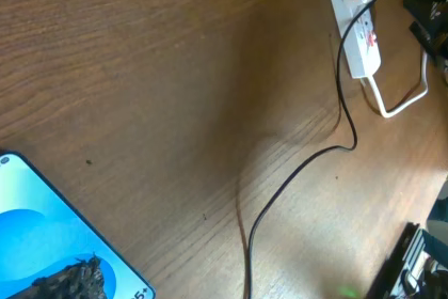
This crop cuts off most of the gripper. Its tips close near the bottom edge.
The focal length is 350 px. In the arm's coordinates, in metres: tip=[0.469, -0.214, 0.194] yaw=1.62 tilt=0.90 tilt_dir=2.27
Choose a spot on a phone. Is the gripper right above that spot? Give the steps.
Phone: at (6, 231)
Where the gripper would land: (60, 217)
Error right in the image ≈ -0.029 m
Error up in the image ≈ -0.007 m
Image right, in the arm's axes = (cos(yaw), sin(yaw)) = (cos(1.62), sin(1.62)) = (-0.049, 0.999)
Image up, in the arm's axes = (-sin(yaw), cos(yaw)) = (-0.999, -0.049)
Move = error right * image right + error up * image up = -0.029 * (-0.049, 0.999) + (-0.007) * (-0.999, -0.049) = (0.008, -0.029) m
Target = tip + move = (0.469, -0.214) + (0.008, -0.029) = (0.477, -0.243) m
Length of the move = sqrt(0.008^2 + (-0.029)^2) = 0.030 m
Lined up (within 0.02 m)? 0.030 >= 0.02, so no
